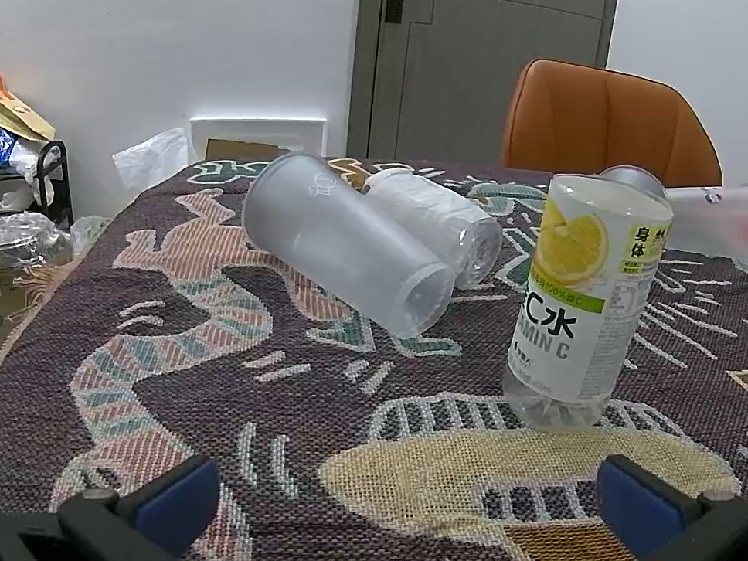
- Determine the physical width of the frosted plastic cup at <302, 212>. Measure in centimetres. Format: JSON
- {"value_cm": 6.2}
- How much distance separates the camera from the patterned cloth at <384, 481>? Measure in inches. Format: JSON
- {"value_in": 10.1}
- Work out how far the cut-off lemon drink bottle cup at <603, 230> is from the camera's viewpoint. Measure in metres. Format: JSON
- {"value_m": 0.236}
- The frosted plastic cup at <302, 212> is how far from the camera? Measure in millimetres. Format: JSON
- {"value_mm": 376}
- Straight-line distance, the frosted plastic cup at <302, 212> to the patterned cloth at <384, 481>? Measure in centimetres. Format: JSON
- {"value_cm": 19.9}
